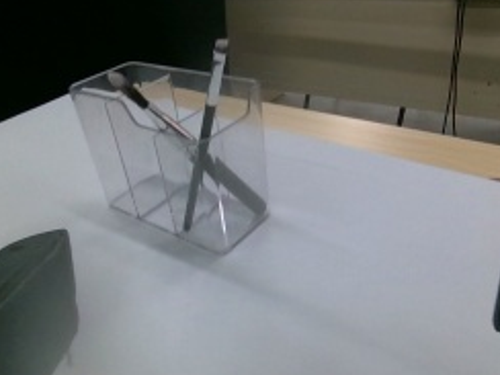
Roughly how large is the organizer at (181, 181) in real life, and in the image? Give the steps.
True size ≈ 12.3 cm
Edge pixels: (162, 65), (177, 235)
Size in the image = √((177 − 162)² + (235 − 65)²) = 171 px
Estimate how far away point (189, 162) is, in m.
0.263
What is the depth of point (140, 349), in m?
0.242
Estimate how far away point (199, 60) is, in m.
1.251
